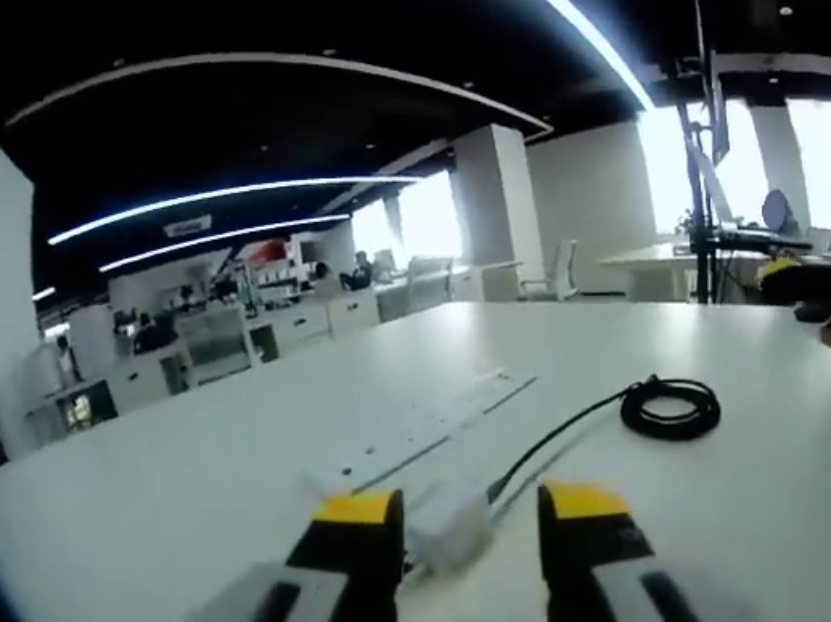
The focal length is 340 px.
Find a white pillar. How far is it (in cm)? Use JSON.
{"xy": [492, 171], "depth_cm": 423.4}
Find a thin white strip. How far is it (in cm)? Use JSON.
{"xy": [306, 220], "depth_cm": 580.3}
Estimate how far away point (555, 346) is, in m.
0.53
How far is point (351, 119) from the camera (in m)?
3.27
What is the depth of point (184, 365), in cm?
154.9
